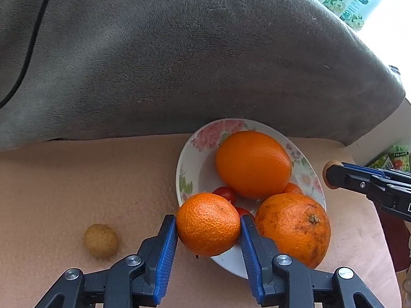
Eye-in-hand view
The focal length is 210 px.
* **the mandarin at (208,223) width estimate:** 3.5 centimeters
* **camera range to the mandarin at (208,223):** 10.1 centimeters
